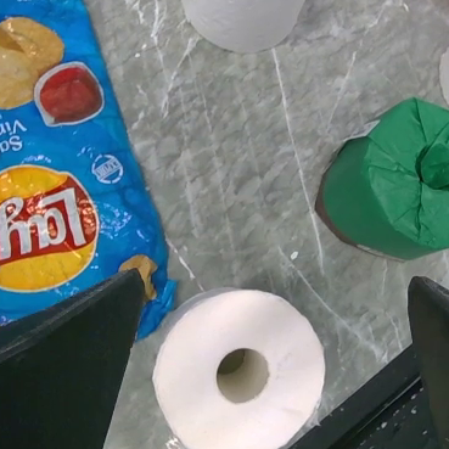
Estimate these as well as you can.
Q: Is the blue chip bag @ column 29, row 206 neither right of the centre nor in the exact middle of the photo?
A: yes
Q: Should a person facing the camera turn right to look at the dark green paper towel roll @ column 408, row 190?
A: no
